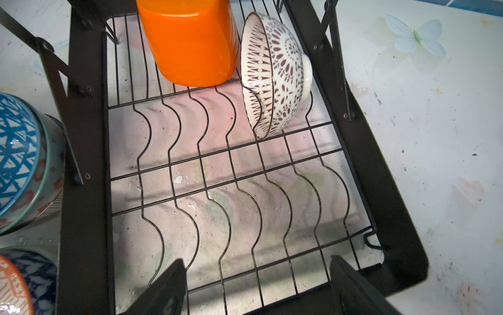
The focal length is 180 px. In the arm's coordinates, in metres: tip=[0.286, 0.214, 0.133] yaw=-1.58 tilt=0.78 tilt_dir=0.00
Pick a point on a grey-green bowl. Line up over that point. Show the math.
Grey-green bowl: at (49, 163)
Going straight down, the gripper lands at: (254, 245)
Gap right in the picture ≈ -0.172 m
Gap up in the picture ≈ 0.067 m
Picture right, in the arm's axes = (cos(yaw), sin(yaw)) = (cos(-1.58), sin(-1.58)) = (-0.009, -1.000)
Picture up, in the arm's axes = (-sin(yaw), cos(yaw)) = (1.000, -0.009)
Move = gap right × picture right + gap up × picture up = -0.172 × (-0.009, -1.000) + 0.067 × (1.000, -0.009) = (0.069, 0.171) m
New position = tip + move = (0.286, 0.214) + (0.069, 0.171) = (0.355, 0.385) m
Distance to move = √(0.069² + 0.171²) = 0.184 m
Lined up already (within 0.02 m)? 0.184 ≥ 0.02, so no
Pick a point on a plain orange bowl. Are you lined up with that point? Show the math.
Plain orange bowl: at (190, 44)
Going straight down, the gripper lands at: (254, 245)
Gap right in the picture ≈ -0.069 m
Gap up in the picture ≈ 0.194 m
Picture right, in the arm's axes = (cos(yaw), sin(yaw)) = (cos(-1.58), sin(-1.58)) = (-0.009, -1.000)
Picture up, in the arm's axes = (-sin(yaw), cos(yaw)) = (1.000, -0.009)
Move = gap right × picture right + gap up × picture up = -0.069 × (-0.009, -1.000) + 0.194 × (1.000, -0.009) = (0.195, 0.067) m
New position = tip + move = (0.286, 0.214) + (0.195, 0.067) = (0.481, 0.281) m
Distance to move = √(0.195² + 0.067²) = 0.206 m
Lined up (within 0.02 m)? 0.206 ≥ 0.02, so no
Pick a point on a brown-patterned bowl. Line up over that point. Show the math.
Brown-patterned bowl: at (274, 73)
Going straight down, the gripper lands at: (254, 245)
Gap right in the picture ≈ 0.018 m
Gap up in the picture ≈ 0.127 m
Picture right, in the arm's axes = (cos(yaw), sin(yaw)) = (cos(-1.58), sin(-1.58)) = (-0.009, -1.000)
Picture up, in the arm's axes = (-sin(yaw), cos(yaw)) = (1.000, -0.009)
Move = gap right × picture right + gap up × picture up = 0.018 × (-0.009, -1.000) + 0.127 × (1.000, -0.009) = (0.127, -0.019) m
New position = tip + move = (0.286, 0.214) + (0.127, -0.019) = (0.413, 0.195) m
Distance to move = √(0.127² + (-0.019)²) = 0.128 m
Lined up already (within 0.02 m)? 0.128 ≥ 0.02, so no
